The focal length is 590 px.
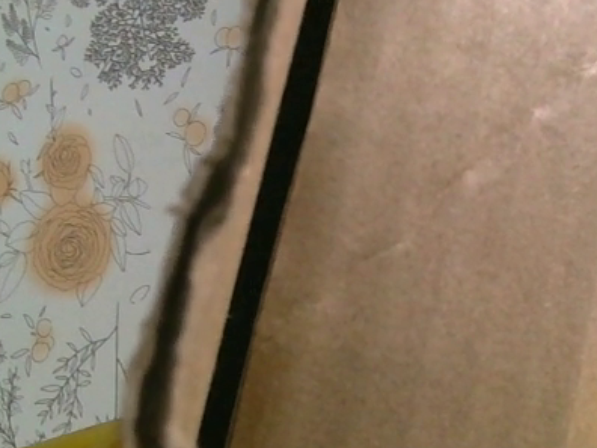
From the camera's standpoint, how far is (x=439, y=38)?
73mm

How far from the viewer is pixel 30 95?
0.30 meters

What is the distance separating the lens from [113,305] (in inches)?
10.44

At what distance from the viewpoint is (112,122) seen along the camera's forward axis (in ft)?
0.93

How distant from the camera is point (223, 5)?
0.28m

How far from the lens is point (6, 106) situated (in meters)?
0.31

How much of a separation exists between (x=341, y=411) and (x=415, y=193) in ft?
0.09

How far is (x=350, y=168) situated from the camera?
0.236 ft

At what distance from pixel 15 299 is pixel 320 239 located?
25.1 centimetres

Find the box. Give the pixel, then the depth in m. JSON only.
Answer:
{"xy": [471, 246], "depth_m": 0.071}

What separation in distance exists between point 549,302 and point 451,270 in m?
0.01

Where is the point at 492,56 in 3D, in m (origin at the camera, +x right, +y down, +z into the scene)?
(0.025, -0.021, 0.073)

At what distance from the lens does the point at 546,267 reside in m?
0.07

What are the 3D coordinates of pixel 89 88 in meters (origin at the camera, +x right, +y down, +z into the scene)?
(-0.100, -0.065, 0.292)

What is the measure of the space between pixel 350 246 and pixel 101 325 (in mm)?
219

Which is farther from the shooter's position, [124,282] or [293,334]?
[124,282]

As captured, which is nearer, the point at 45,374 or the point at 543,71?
the point at 543,71
